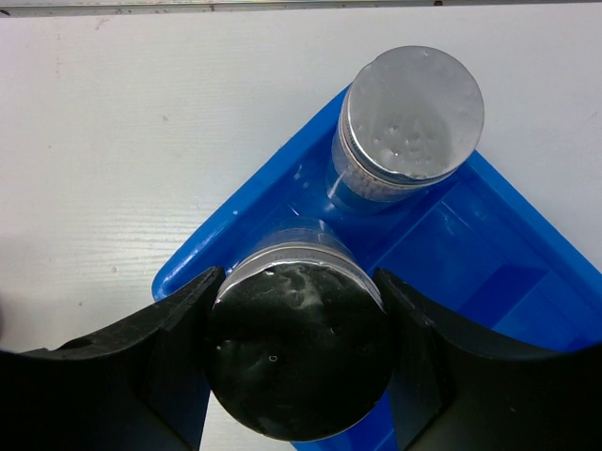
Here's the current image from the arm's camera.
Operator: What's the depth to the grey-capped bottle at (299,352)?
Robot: 4.1 inches
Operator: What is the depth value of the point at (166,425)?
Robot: 3.5 inches
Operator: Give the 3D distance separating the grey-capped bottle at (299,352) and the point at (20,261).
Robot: 11.8 inches
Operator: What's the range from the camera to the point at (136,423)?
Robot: 2.9 inches
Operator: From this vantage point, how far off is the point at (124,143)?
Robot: 12.0 inches
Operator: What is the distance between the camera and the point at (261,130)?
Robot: 12.0 inches
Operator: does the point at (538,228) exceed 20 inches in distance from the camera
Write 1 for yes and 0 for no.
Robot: 0
